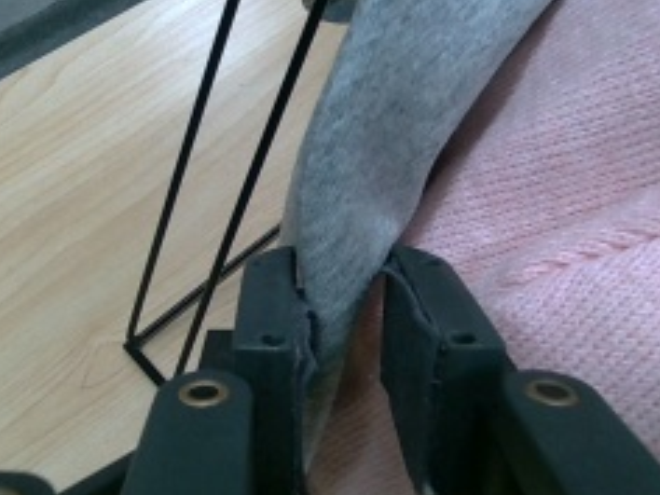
Can you tell how far the point at x=85, y=205 is from the camera?
[A] 29.2 centimetres
[B] 20.2 centimetres
[C] 42.1 centimetres
[D] 60.6 centimetres
A

Based on this photo, what's the distance between the point at x=269, y=412 and the point at x=85, y=205?
[A] 12.1 centimetres
[B] 24.7 centimetres
[C] 5.9 centimetres
[D] 2.9 centimetres
B

Compare the point at x=269, y=412 with the point at x=345, y=423: which one is closer to the camera?
[A] the point at x=269, y=412
[B] the point at x=345, y=423
A

What's the camera's distance to the point at x=507, y=107?
[A] 9.6 centimetres
[B] 18.5 centimetres
[C] 5.0 centimetres
A

Tell me the distance from the viewpoint to the point at x=146, y=479.
[A] 5.6 centimetres
[B] 11.2 centimetres
[C] 2.8 centimetres
A

Report the point-to-point distance between the point at x=71, y=258 and the point at x=507, y=107.
[A] 23.4 centimetres
[B] 11.5 centimetres
A

